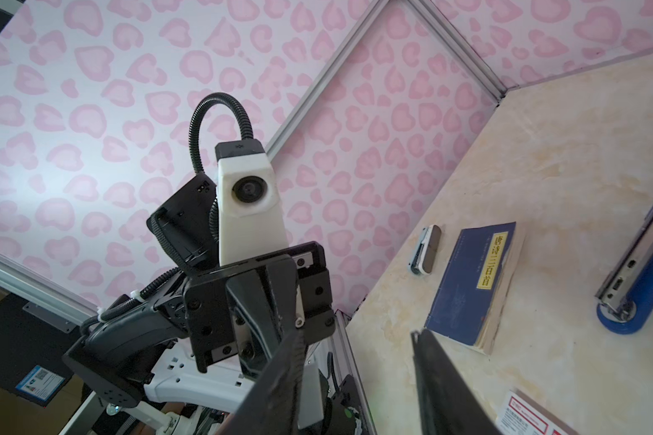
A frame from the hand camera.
From the camera's view, to sweep the blue stapler near [634, 285] away from the gripper, do you sweep to the left?
no
If depth is the z coordinate along the optical axis, pointing away from the lens, is the depth of the dark blue booklet near [472, 293] higher than that of the blue stapler near [634, 285]?
yes
Which side edge of the image, right or left, would the blue stapler near [634, 285] reach if pushed sideways along the longest route out?
left
Starting from the middle of the photo, should the arm slide left or right to touch the dark blue booklet near [472, 293]?
right
If a depth image from this camera shows near things brighter, would the blue stapler near [634, 285] appear brighter than the dark blue booklet near [472, 293]?
yes
